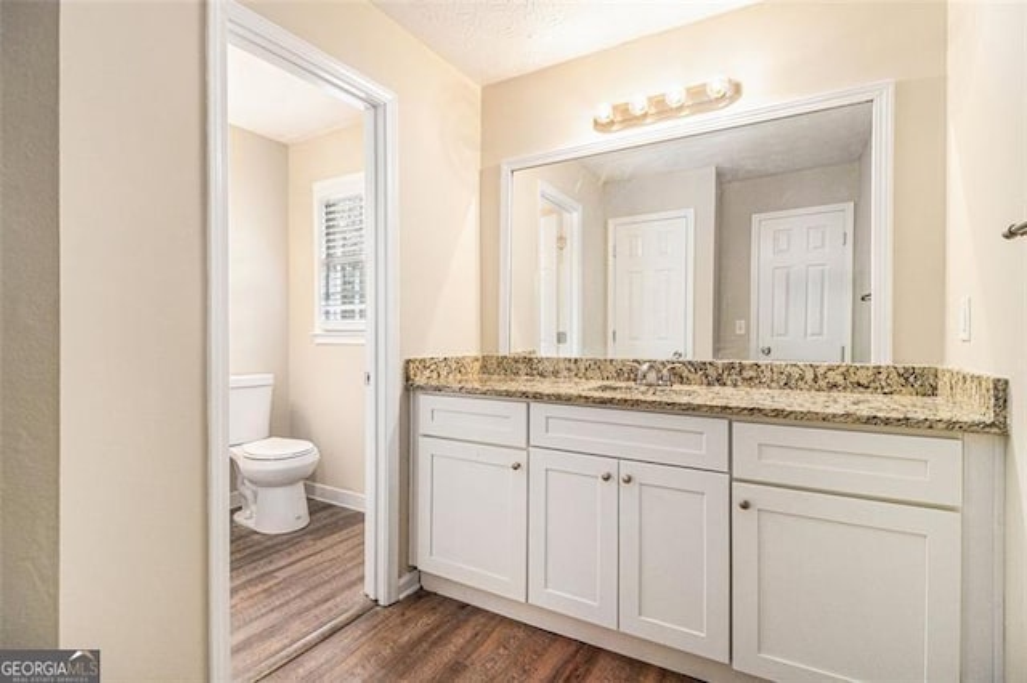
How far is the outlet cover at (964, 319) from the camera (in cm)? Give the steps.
Endpoints: (965, 297), (965, 341)
Real size: about 13.2 cm
Size in the image = 341 - 297 = 44 px
Focal length: about 500 px
Depth = focal length * real size / size in the image = 500 * 13.2 / 44 = 150.0 cm
